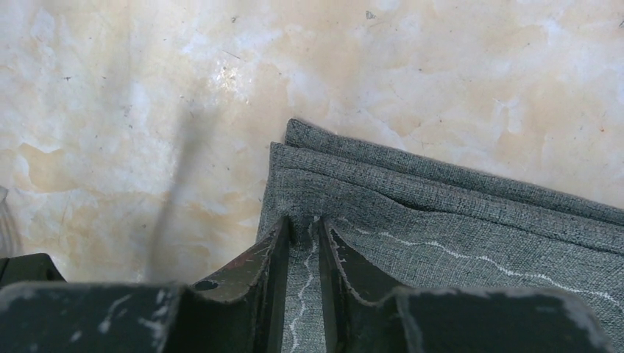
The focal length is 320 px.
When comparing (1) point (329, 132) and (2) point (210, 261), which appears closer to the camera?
(1) point (329, 132)

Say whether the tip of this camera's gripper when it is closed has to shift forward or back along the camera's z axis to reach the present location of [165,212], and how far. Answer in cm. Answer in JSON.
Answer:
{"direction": "forward", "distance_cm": 3.0}

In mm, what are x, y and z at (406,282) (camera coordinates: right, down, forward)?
(46, 51, 156)

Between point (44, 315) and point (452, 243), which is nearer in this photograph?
point (44, 315)

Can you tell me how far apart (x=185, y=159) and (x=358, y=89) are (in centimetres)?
9.8

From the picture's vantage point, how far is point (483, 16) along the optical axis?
13.2 cm

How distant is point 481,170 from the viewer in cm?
14.5

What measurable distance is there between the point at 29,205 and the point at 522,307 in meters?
0.256

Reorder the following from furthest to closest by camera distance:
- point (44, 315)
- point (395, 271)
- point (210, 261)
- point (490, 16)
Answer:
point (210, 261) → point (395, 271) → point (490, 16) → point (44, 315)

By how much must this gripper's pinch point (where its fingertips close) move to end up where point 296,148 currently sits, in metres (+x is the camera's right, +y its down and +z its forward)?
(-0.003, -0.035, 0.002)

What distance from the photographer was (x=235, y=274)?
0.264 ft

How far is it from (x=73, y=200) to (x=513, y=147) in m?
0.239

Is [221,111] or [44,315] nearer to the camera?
[44,315]

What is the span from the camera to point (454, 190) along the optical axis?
0.142 meters

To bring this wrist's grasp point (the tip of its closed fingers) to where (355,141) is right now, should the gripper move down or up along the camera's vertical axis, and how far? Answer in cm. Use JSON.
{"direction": "up", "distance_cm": 3.8}

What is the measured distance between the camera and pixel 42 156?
0.186 meters

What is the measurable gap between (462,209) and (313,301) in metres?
0.086

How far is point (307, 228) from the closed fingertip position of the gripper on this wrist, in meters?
0.006

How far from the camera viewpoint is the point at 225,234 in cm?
17.5

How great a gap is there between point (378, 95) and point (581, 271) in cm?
11.9

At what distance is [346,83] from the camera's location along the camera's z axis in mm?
148

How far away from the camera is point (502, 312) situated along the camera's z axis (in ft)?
0.104

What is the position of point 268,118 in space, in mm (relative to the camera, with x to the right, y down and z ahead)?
(-21, -30, 157)

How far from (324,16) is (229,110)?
0.209ft

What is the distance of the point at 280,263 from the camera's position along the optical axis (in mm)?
125

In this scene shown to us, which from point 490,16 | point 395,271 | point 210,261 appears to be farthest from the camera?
point 210,261

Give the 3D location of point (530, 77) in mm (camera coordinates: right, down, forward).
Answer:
(93, -43, 134)
